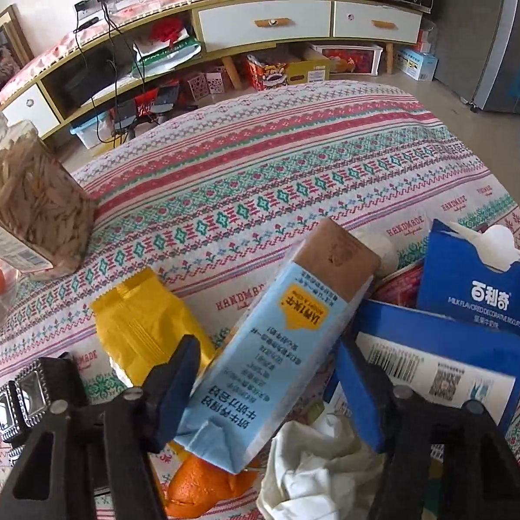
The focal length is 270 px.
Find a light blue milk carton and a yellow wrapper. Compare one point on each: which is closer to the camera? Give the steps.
Light blue milk carton: at (278, 352), depth ≈ 10.0 cm
Yellow wrapper: at (144, 322), depth ≈ 14.6 cm
Depths: 10.0 < 14.6
Closer: light blue milk carton
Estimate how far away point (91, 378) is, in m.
0.156
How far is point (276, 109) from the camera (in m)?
0.267
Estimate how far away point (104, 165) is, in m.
0.244
